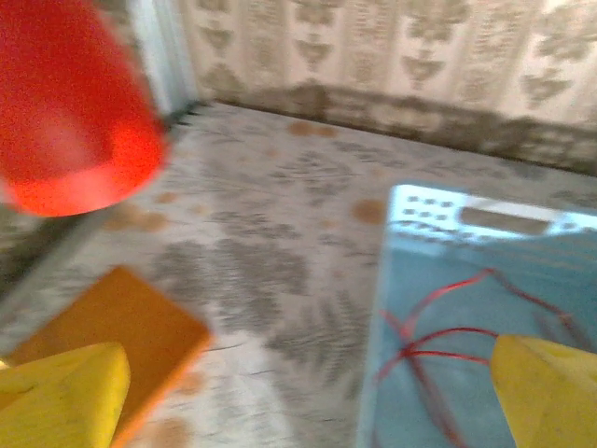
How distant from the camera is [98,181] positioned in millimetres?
170

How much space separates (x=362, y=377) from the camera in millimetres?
291

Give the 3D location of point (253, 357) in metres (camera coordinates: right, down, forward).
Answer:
(-0.040, 0.111, 0.301)

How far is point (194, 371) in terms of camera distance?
0.29 metres

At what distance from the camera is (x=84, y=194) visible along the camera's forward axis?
17.1 cm

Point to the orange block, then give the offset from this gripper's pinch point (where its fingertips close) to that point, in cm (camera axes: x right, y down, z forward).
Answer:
[131, 327], offset (-14.2, 5.0, 20.5)

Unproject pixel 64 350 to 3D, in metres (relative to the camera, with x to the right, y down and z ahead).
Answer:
(-0.188, 0.100, 0.285)

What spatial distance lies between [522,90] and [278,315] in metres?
0.39

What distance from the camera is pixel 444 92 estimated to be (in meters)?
0.46

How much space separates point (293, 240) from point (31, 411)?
0.32m

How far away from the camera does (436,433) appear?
0.26 metres

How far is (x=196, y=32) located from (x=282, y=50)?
5.11 inches

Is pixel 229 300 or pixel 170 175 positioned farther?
pixel 170 175

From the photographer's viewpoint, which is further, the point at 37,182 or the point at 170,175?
the point at 170,175

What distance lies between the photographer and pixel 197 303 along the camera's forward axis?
13.14 inches

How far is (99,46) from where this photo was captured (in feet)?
0.49

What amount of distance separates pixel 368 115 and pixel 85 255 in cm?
39.8

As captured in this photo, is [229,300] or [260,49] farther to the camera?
[260,49]
